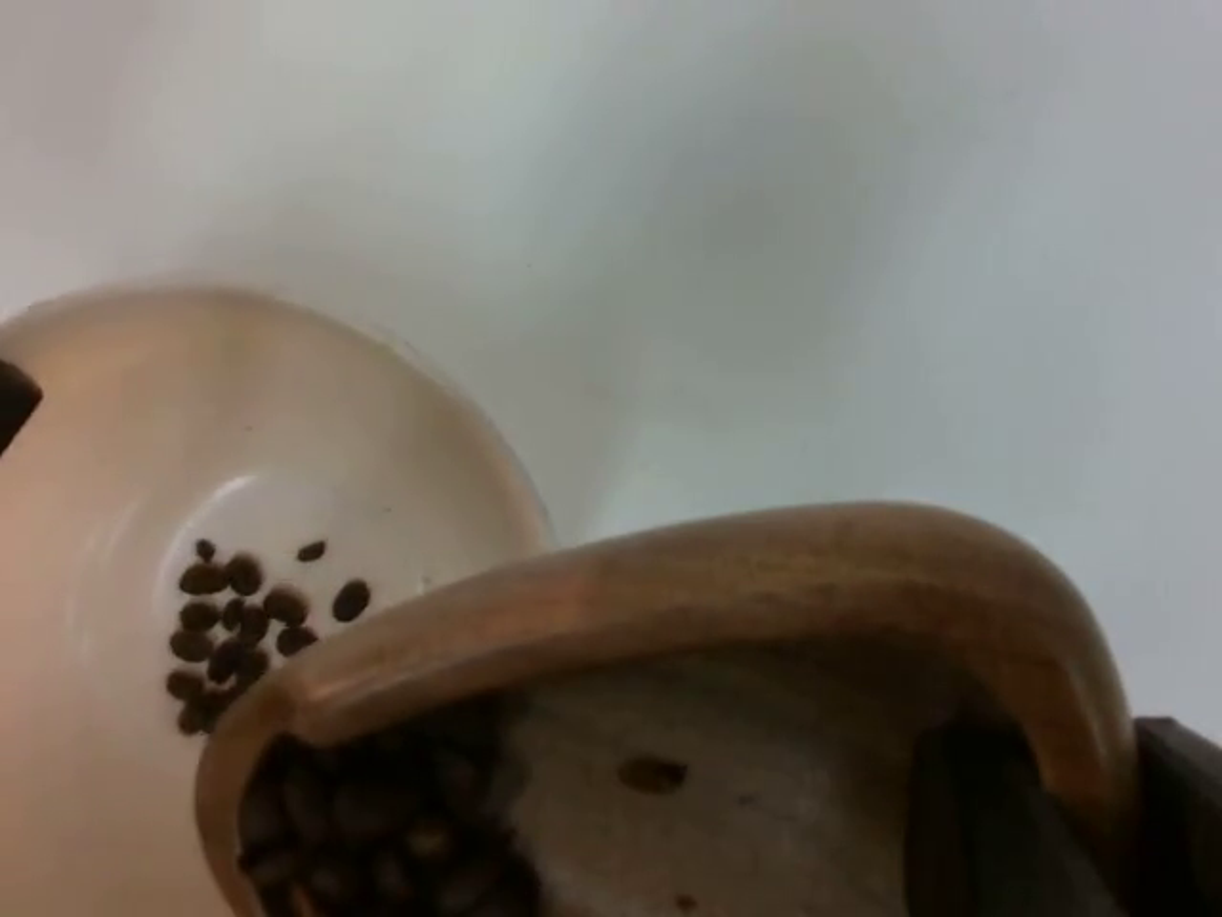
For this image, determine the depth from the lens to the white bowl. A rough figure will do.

32 cm

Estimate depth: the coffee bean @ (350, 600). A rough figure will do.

32 cm

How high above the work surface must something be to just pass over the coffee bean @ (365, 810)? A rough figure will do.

21 cm

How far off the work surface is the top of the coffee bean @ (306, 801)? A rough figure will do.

21 cm

